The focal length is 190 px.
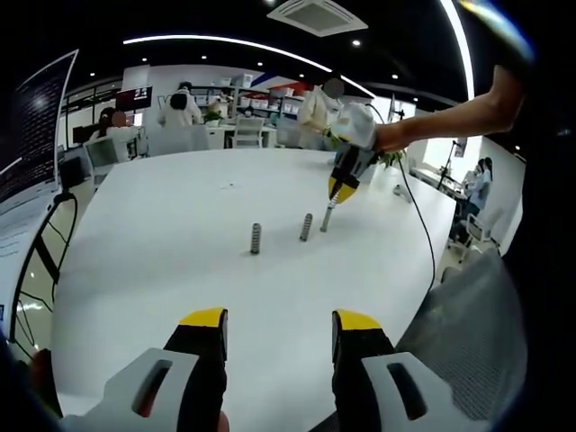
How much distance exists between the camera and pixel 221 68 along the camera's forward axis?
3802mm

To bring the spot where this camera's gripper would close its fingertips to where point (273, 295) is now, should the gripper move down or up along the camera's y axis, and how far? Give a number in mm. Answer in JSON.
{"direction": "down", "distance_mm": 43}

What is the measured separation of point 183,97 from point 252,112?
10.820ft

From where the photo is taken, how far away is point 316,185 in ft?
2.276

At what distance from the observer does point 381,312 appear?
0.807 ft

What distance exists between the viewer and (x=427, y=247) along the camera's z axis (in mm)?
430

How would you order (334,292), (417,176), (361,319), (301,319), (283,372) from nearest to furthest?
(361,319) → (283,372) → (301,319) → (334,292) → (417,176)

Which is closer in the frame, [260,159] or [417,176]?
[260,159]

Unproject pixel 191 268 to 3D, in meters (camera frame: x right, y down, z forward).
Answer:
(-0.146, 0.070, 0.272)

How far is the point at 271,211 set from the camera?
0.468m

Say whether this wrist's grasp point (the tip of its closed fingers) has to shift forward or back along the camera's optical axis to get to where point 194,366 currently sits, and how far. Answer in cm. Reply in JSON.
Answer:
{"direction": "back", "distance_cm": 6.6}

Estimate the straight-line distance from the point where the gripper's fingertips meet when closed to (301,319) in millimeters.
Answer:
134

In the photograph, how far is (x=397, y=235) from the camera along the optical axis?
0.465m

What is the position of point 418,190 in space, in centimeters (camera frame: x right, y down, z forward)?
(96.6, -24.2, 109.0)

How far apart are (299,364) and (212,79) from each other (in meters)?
5.944

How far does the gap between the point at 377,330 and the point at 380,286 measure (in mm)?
259

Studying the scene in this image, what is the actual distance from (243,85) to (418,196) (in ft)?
18.035

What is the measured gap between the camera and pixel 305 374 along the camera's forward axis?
0.162 m

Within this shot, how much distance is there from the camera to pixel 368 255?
37.0 centimetres

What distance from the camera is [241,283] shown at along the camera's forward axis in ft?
0.875

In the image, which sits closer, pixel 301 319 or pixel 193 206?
pixel 301 319

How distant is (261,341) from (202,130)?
1.333m

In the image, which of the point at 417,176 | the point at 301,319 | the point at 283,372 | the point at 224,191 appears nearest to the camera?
the point at 283,372

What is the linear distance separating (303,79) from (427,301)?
22.206ft

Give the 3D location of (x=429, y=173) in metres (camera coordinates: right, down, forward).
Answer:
(3.065, -1.070, 3.011)

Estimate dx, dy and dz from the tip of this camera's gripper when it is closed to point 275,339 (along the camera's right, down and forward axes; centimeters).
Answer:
(-1.2, 8.0, 8.4)

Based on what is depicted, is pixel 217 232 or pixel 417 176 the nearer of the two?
pixel 217 232
